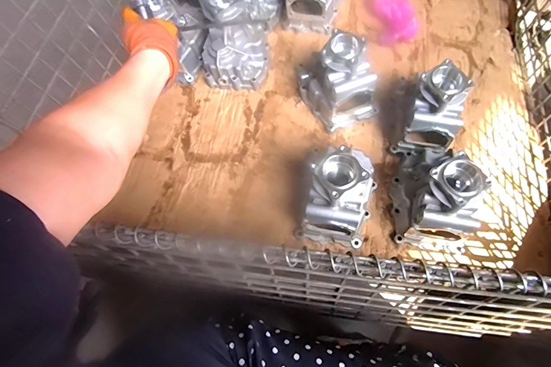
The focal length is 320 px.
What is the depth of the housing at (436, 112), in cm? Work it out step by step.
Opposite edges: (447, 59), (409, 154)
Real size ~ 24.6 cm
Size in pixels = sqrt((447 - 409)**2 + (154 - 59)**2) = 102 px
Distance from the camera = focal length * real size / size in pixels = 320 * 24.6 / 102 = 77.2 cm
